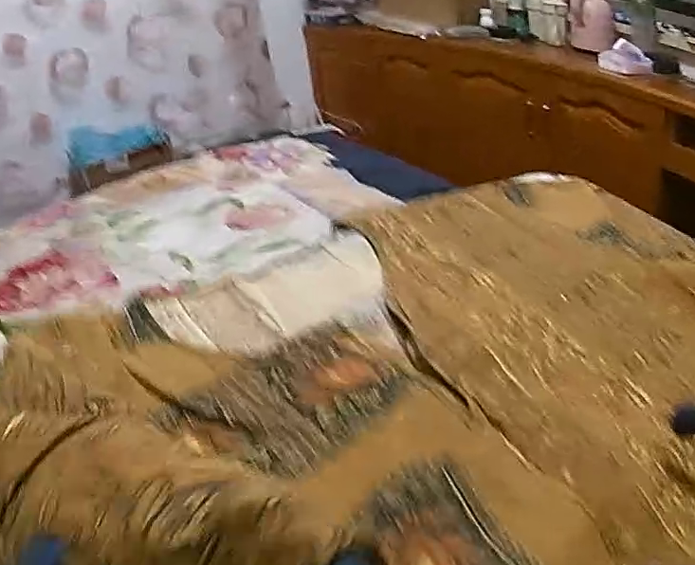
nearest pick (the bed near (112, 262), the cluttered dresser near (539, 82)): The bed
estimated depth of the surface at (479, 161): 1.8 m
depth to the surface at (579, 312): 0.4 m
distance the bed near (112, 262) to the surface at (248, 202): 0.3 m
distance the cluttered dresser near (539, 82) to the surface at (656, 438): 1.5 m
